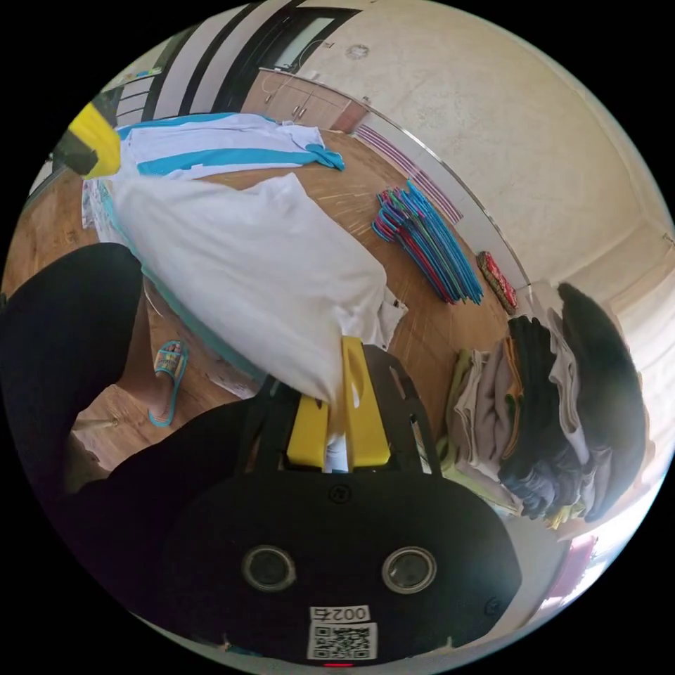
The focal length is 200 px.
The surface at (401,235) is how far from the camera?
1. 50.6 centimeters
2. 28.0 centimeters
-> 1
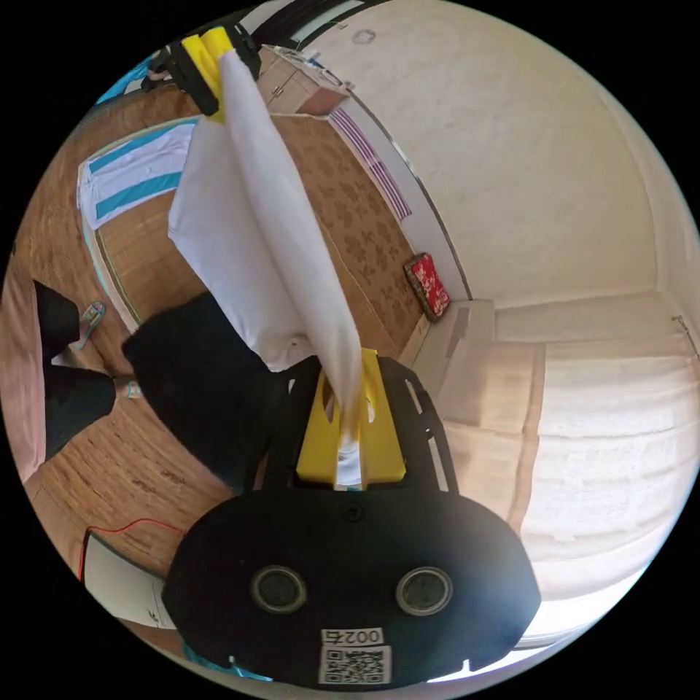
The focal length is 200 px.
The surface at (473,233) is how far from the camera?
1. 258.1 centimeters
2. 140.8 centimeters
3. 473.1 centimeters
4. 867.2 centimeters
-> 2
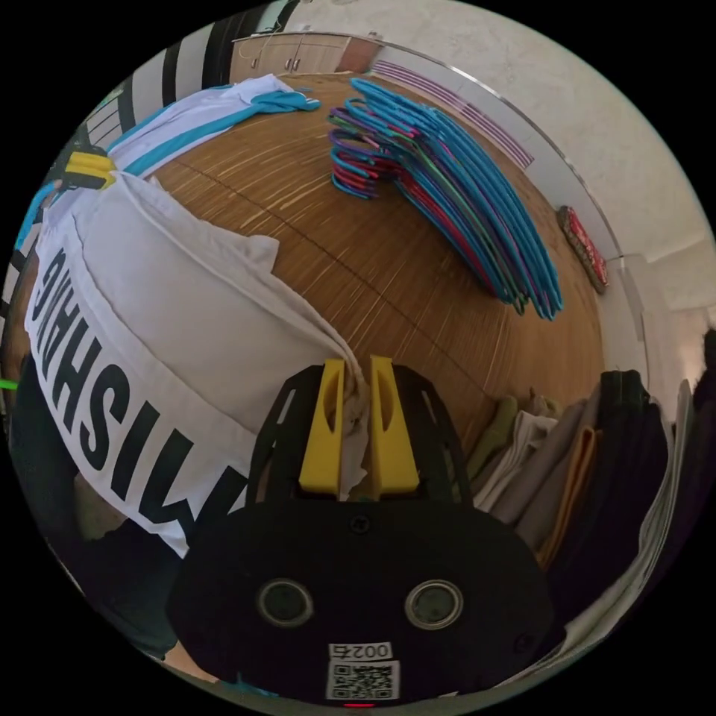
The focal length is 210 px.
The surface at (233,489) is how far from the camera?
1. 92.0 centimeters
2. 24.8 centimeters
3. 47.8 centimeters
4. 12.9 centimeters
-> 4
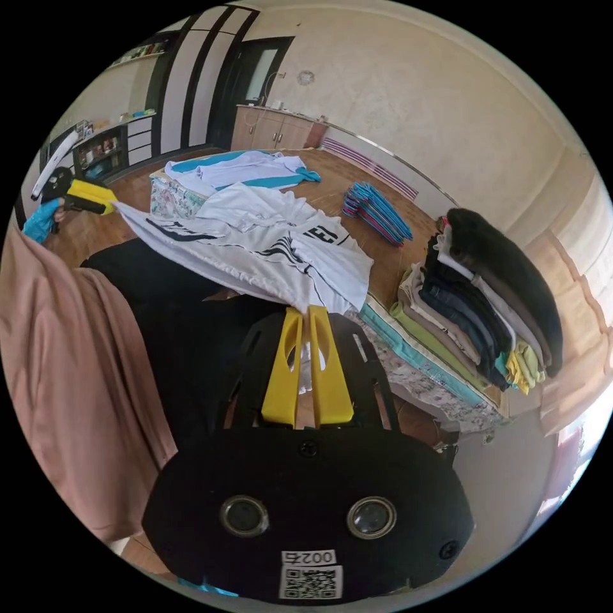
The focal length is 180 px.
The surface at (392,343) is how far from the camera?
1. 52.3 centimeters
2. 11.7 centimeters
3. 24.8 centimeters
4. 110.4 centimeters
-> 1
